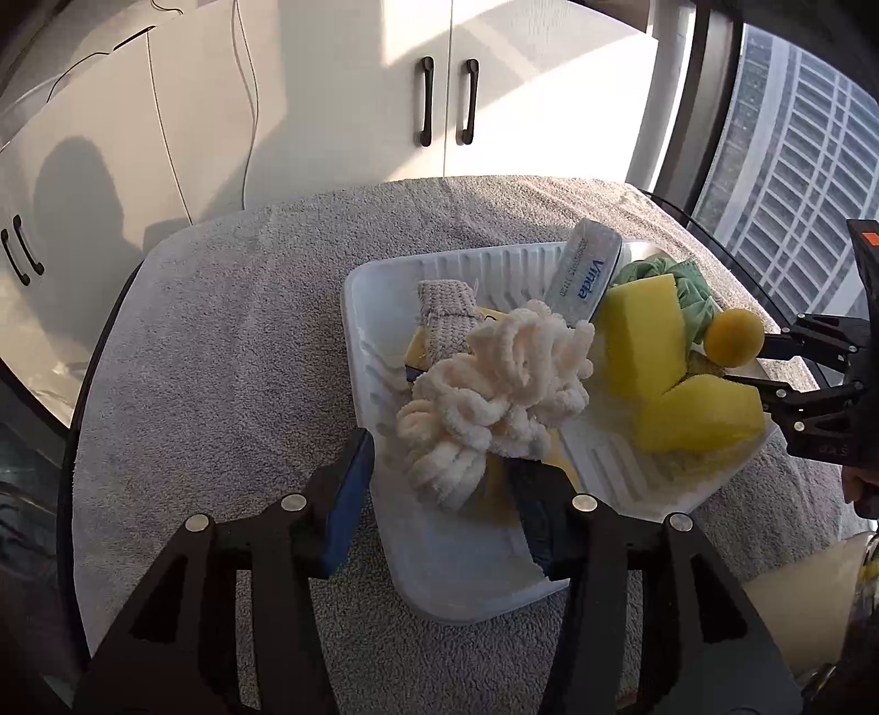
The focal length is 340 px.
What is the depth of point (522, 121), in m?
0.407
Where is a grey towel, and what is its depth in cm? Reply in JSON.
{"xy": [221, 395], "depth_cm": 17.3}
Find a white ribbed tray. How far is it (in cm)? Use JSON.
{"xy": [465, 567], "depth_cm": 12.3}
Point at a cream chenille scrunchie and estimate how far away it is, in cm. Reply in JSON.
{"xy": [495, 398], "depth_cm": 9.6}
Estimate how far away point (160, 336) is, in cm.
20.0
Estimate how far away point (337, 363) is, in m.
0.191
